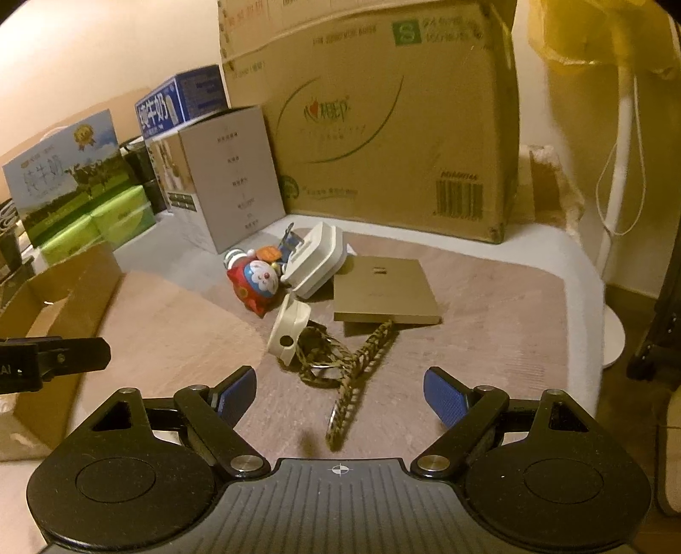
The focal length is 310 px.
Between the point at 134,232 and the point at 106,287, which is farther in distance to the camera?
the point at 134,232

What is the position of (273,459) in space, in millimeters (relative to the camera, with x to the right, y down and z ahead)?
(-42, 104, 179)

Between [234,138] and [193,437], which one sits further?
[234,138]

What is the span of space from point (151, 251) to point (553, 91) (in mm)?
1005

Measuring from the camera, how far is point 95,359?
0.125m

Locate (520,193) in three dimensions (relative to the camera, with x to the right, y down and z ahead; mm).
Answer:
(285, -159, 426)

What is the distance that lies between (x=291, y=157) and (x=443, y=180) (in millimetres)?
218

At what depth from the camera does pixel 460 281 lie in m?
0.288

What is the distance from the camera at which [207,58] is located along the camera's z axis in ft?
3.546

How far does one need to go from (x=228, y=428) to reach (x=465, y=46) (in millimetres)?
333

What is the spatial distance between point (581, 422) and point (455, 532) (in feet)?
0.171

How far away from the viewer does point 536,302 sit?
24.3cm

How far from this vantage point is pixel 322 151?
15.04 inches

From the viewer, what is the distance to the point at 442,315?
0.256m

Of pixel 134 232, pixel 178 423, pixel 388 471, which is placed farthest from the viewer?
pixel 134 232

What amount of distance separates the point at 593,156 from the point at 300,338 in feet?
2.926

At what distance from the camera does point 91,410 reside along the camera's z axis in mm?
216

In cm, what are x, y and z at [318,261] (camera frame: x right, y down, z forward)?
(-1.9, -2.9, 27.7)

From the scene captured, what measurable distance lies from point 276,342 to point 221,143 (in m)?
0.290

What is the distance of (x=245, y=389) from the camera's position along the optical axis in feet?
0.376

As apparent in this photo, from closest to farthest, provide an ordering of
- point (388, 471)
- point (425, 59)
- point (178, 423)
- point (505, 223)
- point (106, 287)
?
point (388, 471), point (178, 423), point (425, 59), point (505, 223), point (106, 287)

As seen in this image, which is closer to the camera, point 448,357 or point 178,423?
point 178,423

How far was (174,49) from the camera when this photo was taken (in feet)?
3.703
